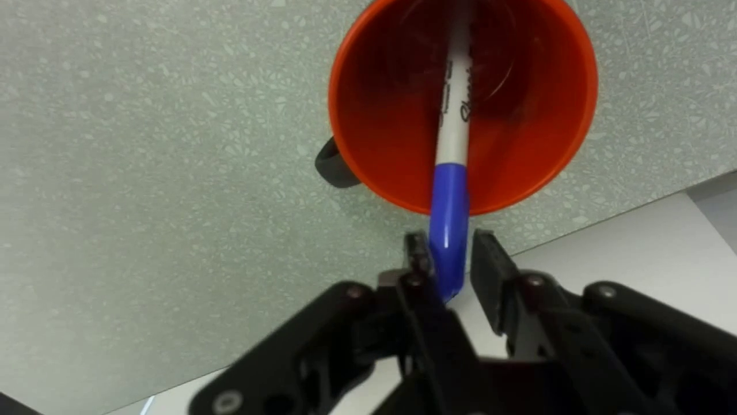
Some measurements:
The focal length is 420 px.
Input: Point (14, 46) or point (702, 317): which one is nearer the camera?
Output: Point (14, 46) is closer.
Input: how far away is point (106, 82) from the camera in this shot
Measure in cm. Roughly is fine.
Output: Roughly 25 cm from the viewpoint.
Input: Is point (260, 100) in excess of 50 cm from the lens? True or false?
Output: false
Input: From where the camera is, is point (641, 30) the more distant one compared to point (473, 260)? True or false?
Output: true
